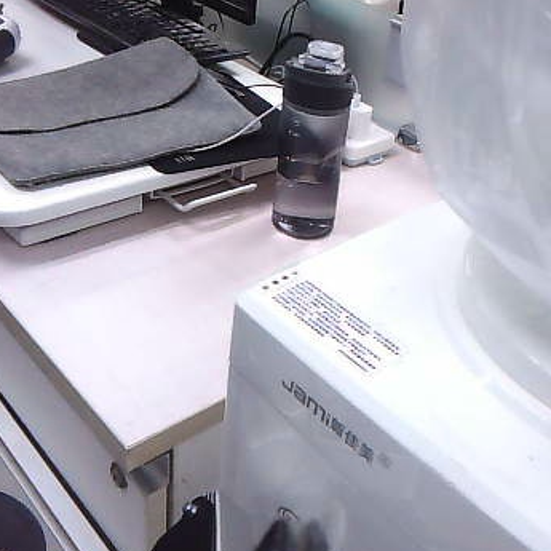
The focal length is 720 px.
### How wide does the smoky-grey bottle located at (318, 80) measure? Measure in mm. Answer in JSON.
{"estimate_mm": 68}

### How long is the smoky-grey bottle located at (318, 80) physically? Measure in mm. Answer in JSON.
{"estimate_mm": 208}

